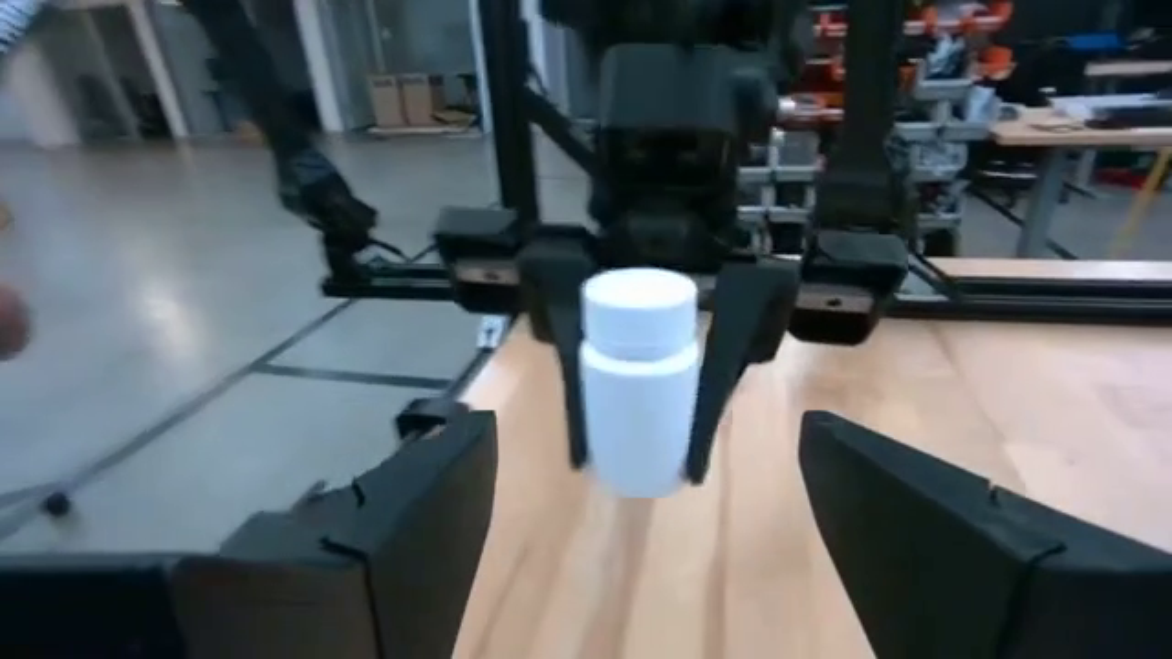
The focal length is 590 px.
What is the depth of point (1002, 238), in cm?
300.1
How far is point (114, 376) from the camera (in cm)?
239.4
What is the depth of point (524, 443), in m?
0.457
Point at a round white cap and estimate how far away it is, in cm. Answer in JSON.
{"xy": [636, 299], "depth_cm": 17.8}
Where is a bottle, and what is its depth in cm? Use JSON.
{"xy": [641, 348], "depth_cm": 17.8}
